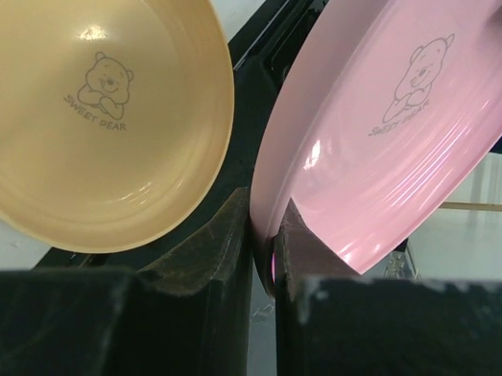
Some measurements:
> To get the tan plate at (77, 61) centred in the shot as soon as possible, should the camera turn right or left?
left
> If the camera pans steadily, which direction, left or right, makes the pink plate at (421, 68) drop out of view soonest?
left
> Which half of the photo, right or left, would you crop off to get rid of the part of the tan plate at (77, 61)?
left
